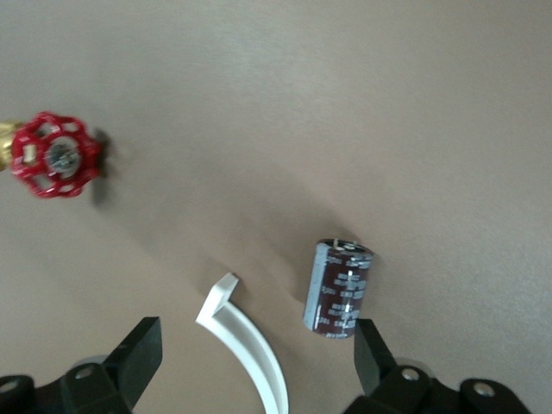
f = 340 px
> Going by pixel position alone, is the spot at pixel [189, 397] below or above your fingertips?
In the image, the spot at pixel [189, 397] is below the fingertips.
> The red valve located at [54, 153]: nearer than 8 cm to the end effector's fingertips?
No.
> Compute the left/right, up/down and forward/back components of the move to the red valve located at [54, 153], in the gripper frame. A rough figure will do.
The fingertips will meet the red valve located at [54, 153] after a gripper-frame move of 12 cm left, 9 cm up and 3 cm forward.
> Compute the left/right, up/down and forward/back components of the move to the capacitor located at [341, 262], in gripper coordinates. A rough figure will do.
You'd move 4 cm right, 4 cm up and 1 cm forward.
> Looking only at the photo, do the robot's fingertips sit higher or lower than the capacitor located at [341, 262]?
The robot's fingertips are lower in the photo.
